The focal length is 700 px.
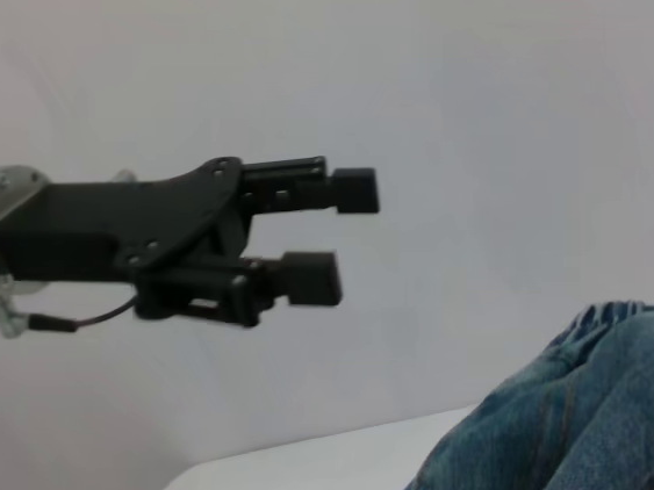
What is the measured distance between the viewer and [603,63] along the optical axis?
1.439 feet

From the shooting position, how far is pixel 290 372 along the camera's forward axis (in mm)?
713

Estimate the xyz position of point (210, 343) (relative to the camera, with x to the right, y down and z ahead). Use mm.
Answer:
(-125, 105, 754)

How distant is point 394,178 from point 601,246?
6.23 inches

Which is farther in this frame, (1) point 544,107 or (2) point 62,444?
(2) point 62,444

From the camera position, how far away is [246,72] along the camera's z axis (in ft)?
1.86

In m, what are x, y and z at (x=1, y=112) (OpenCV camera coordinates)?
(-0.323, -0.132, 0.706)

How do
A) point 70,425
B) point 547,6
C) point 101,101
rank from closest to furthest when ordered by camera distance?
point 547,6
point 101,101
point 70,425

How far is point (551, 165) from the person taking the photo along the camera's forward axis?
48.3cm

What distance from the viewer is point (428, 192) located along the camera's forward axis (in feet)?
1.77

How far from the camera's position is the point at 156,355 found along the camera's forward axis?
804 millimetres

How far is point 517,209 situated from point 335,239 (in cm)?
16.2

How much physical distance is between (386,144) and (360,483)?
277mm

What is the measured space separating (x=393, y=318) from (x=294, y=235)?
0.11m

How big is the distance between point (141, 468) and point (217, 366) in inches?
9.67

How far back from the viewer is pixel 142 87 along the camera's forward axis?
2.031 feet

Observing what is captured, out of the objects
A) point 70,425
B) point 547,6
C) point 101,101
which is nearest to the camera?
point 547,6

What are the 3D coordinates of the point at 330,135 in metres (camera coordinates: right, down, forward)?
(0.003, -0.087, 0.555)

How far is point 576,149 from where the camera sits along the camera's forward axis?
46.9cm

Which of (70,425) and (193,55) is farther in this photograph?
(70,425)

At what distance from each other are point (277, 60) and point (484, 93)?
0.17 metres

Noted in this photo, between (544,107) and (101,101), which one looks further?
(101,101)

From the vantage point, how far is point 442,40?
19.04 inches
